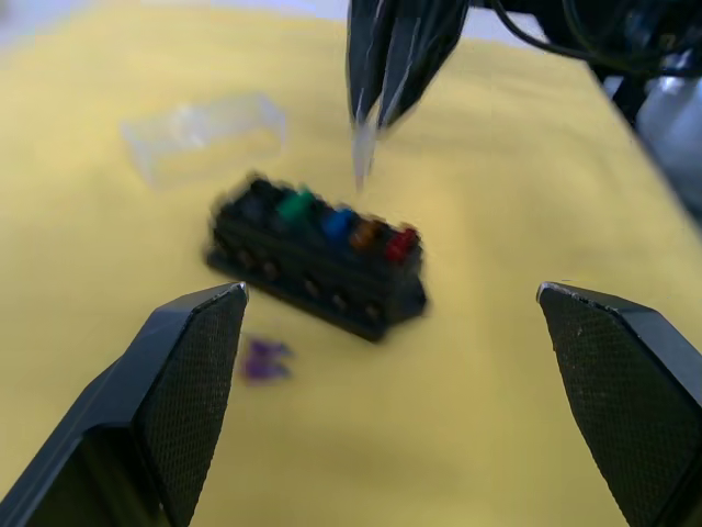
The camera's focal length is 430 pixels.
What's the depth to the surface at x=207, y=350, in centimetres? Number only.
7.8

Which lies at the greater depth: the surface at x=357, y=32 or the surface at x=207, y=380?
surface at x=357, y=32

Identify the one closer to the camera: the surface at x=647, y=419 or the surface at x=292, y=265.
surface at x=647, y=419

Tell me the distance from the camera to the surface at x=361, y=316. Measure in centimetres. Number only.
18.4

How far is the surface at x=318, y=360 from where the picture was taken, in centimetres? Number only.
17.7

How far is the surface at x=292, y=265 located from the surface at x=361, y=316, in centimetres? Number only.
3.7

